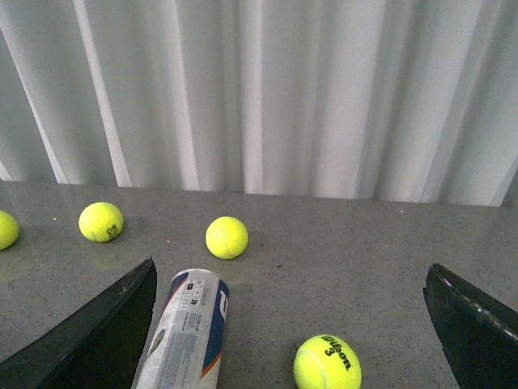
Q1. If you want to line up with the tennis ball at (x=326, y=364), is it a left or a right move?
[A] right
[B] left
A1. [A] right

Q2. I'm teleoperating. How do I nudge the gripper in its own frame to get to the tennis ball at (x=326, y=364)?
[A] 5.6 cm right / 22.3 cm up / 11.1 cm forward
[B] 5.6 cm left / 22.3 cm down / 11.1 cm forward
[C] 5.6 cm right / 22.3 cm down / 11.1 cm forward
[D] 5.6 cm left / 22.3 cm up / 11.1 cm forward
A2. [C] 5.6 cm right / 22.3 cm down / 11.1 cm forward

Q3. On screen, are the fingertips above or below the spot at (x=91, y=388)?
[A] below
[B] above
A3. [B] above

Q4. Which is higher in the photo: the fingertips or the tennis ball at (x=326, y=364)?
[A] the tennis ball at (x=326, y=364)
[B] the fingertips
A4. [B] the fingertips

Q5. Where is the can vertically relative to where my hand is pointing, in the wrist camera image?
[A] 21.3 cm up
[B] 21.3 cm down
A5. [B] 21.3 cm down

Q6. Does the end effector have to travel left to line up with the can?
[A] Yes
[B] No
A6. [A] Yes

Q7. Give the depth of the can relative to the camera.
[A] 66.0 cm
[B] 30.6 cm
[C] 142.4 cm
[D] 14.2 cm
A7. [B] 30.6 cm

